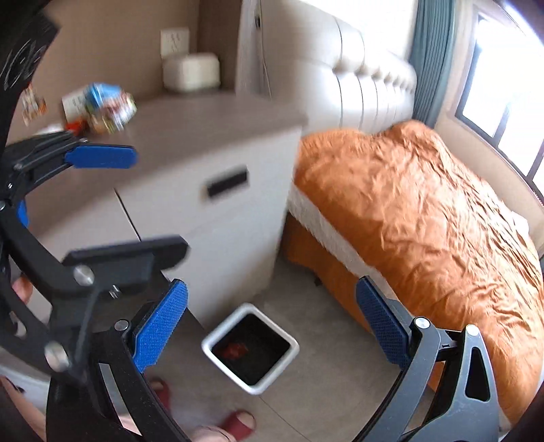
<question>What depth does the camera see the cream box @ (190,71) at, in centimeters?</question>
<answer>34.4 cm.</answer>
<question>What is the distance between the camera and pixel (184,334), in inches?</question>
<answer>29.2 in.</answer>
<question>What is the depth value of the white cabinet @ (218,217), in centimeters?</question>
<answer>36.4 cm.</answer>
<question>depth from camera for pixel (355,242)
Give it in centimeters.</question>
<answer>57.9 cm.</answer>
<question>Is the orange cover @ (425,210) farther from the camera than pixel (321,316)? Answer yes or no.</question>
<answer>No.</answer>
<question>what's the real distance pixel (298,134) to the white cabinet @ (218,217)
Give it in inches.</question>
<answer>8.2 in.</answer>
